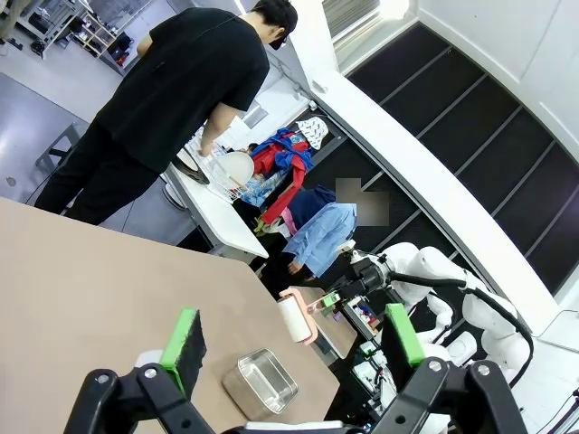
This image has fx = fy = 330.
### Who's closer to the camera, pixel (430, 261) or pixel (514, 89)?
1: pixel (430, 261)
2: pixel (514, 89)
1

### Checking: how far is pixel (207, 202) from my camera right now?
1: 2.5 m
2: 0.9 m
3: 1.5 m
3

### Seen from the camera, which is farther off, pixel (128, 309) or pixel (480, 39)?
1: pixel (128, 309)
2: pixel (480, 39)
2

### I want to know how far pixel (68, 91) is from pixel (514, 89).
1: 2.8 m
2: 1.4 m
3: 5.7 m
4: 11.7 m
3

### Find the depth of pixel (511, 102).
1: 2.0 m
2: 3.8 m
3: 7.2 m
2

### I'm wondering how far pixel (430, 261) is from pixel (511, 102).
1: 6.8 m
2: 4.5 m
2

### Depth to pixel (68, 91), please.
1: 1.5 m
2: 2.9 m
2

